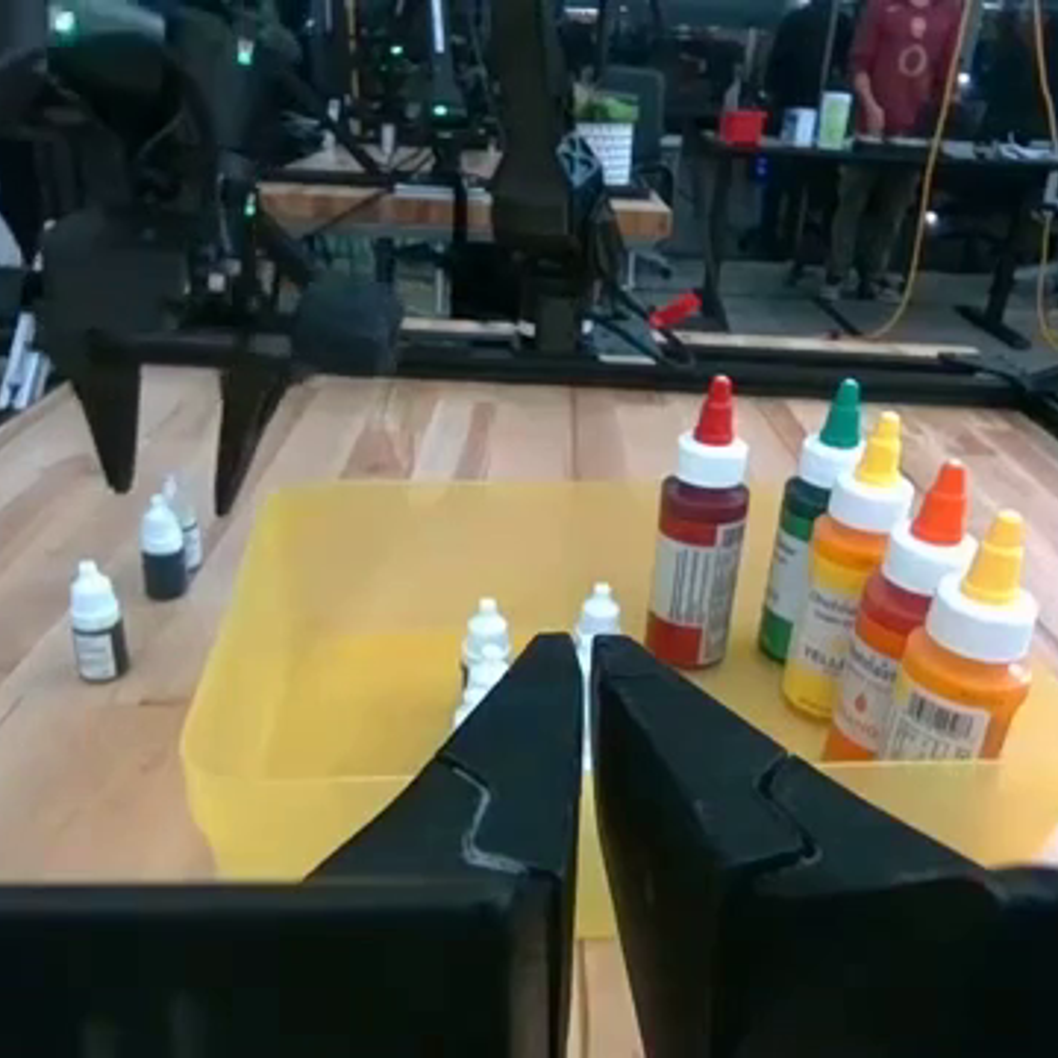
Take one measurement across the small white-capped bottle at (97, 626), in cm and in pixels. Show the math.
Actual size ≈ 4.8 cm
Opposite edges: (89, 561), (104, 681)
Size in the image = √((104 − 89)² + (681 − 561)²) = 121 px
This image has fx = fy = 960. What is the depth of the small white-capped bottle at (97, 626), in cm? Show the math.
Depth = focal length × actual size ÷ size in the image = 960 × 4.8 ÷ 121 = 38.1 cm
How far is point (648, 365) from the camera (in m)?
0.75
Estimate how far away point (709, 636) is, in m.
0.39
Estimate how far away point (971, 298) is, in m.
4.95
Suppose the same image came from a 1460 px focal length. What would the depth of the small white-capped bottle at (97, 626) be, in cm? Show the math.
Depth = focal length × actual size ÷ size in the image = 1460 × 4.8 ÷ 121 = 57.9 cm
